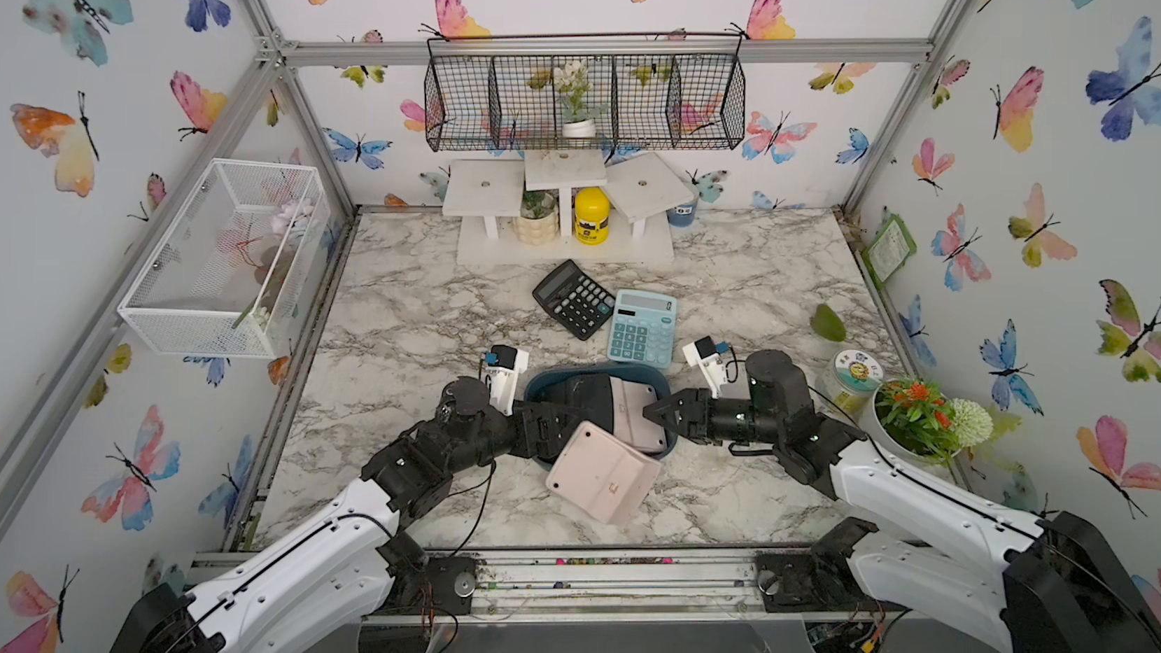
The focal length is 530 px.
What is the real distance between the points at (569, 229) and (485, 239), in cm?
18.6
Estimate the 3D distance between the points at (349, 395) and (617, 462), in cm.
50.0
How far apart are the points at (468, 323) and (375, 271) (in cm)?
25.4
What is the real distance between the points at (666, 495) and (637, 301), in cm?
34.9
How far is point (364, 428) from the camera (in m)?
0.906
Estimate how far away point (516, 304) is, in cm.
107.0
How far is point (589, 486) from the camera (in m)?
0.775
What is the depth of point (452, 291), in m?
1.089
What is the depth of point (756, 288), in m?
1.097
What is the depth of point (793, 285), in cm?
109.9
